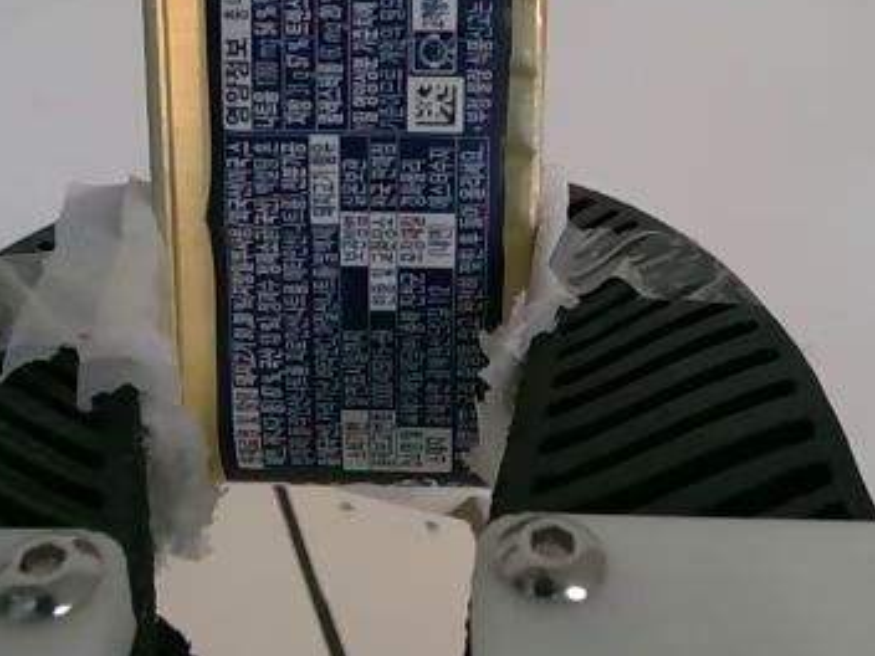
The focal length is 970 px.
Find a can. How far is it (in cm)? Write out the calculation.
Pixel: (361, 105)
Edge pixels: (149, 155), (544, 137)
Size in pixels = √((544 − 149)² + (155 − 137)²) = 395 px
True size ≈ 4.6 cm
Distance = focal length × true size / size in pixels = 970 × 4.6 / 395 = 11.3 cm
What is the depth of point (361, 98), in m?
0.111
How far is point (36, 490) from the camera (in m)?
0.081
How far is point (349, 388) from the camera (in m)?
0.117
